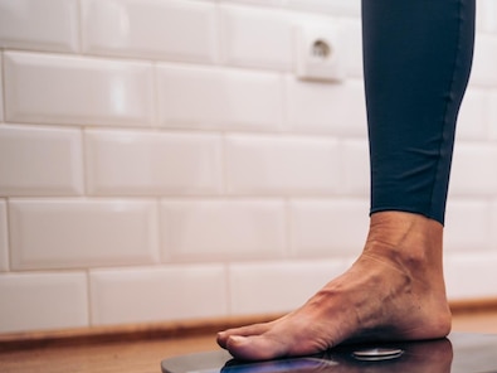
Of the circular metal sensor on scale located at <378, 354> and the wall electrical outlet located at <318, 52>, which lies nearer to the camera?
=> the circular metal sensor on scale
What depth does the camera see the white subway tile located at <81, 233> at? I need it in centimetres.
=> 159.5 centimetres
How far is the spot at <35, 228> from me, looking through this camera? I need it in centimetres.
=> 156.7 centimetres
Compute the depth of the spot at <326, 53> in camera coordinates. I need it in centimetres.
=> 177.4 centimetres
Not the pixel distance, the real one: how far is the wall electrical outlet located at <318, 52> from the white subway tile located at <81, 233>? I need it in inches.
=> 16.4 inches
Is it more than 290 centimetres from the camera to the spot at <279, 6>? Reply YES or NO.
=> NO
